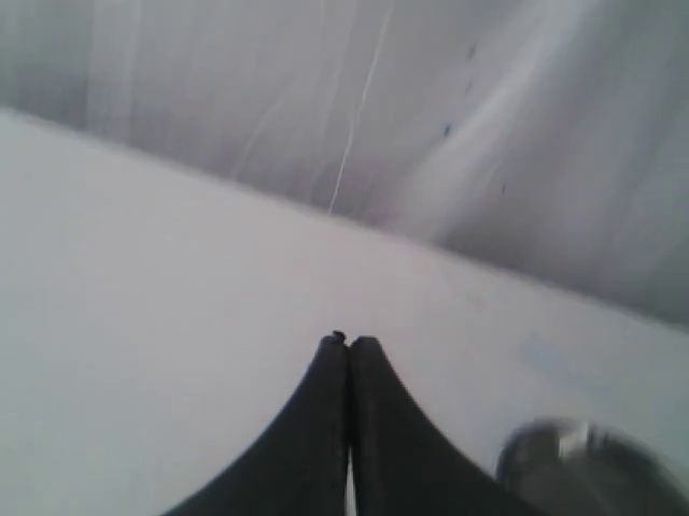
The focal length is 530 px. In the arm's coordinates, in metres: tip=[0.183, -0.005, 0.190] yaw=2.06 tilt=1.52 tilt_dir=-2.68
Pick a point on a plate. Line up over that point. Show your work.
Plate: pixel (572, 457)
Where the gripper would land: below the image
Gap right in the image ~ 0.292 m
Gap up in the image ~ 0.256 m
Image right, in the arm's axes = (cos(yaw), sin(yaw)) = (cos(2.06), sin(2.06)) = (-0.470, 0.883)
Image up, in the arm's axes = (-sin(yaw), cos(yaw)) = (-0.883, -0.470)
Move = gap right * image right + gap up * image up = 0.292 * (-0.470, 0.883) + 0.256 * (-0.883, -0.470) = (-0.363, 0.138) m
Target = tip + move = (0.183, -0.005) + (-0.363, 0.138) = (-0.180, 0.133) m
Distance to move = sqrt((-0.363)**2 + 0.138**2) = 0.388 m
Lined up already (within 0.02 m)? 0.388 >= 0.02, so no
